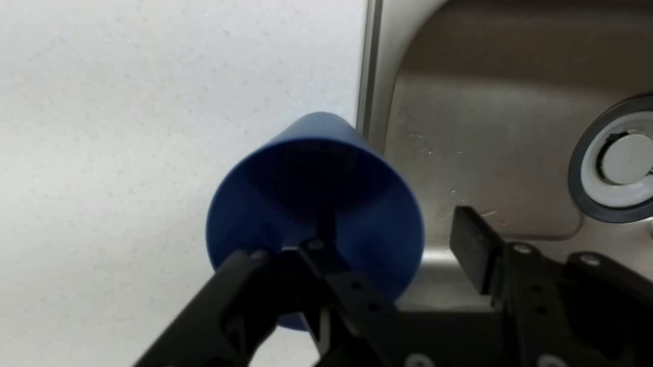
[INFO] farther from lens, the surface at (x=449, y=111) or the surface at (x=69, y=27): The surface at (x=449, y=111)
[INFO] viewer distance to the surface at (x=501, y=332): 8.9 cm
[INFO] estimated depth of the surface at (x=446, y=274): 53.6 cm
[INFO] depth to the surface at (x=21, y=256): 33.1 cm
